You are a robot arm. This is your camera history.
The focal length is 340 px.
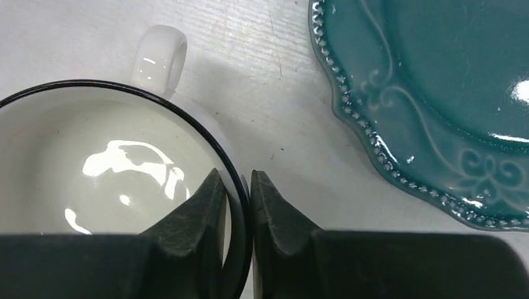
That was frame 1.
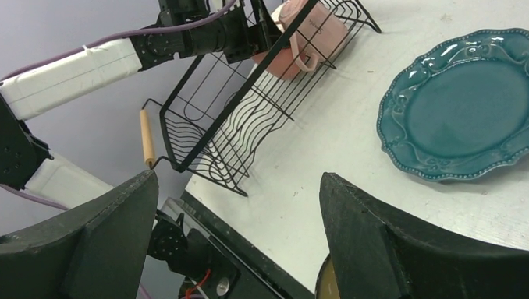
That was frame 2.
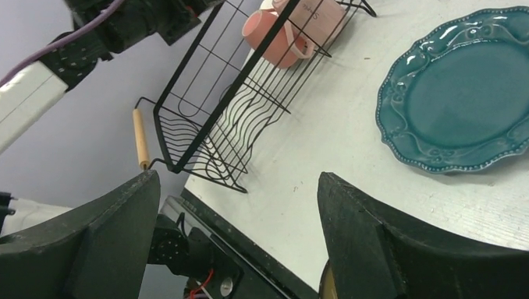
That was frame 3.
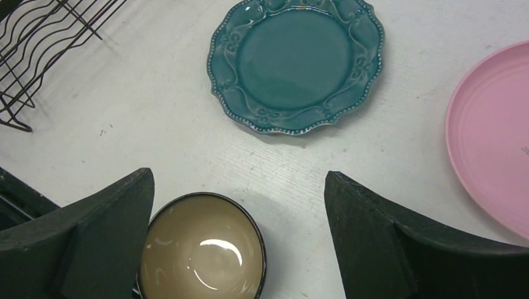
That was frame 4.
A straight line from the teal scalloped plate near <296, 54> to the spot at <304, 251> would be 22 cm long.
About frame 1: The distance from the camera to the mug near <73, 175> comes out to 15 cm.
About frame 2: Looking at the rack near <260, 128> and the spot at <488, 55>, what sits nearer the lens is the spot at <488, 55>.
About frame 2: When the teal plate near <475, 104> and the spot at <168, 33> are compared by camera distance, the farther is the spot at <168, 33>.
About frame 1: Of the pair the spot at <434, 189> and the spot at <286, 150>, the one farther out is the spot at <286, 150>.
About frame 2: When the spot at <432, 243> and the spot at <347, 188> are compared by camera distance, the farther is the spot at <347, 188>.
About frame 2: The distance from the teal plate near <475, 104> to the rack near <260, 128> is 41 cm.
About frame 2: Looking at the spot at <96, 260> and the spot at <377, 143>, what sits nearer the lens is the spot at <96, 260>.
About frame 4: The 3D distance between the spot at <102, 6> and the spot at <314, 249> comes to 47 cm.
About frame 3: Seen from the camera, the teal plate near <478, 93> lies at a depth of 38 cm.
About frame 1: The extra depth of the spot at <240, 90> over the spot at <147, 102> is 7 cm.
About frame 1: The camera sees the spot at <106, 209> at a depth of 15 cm.
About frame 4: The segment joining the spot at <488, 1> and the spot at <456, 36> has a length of 5 cm.
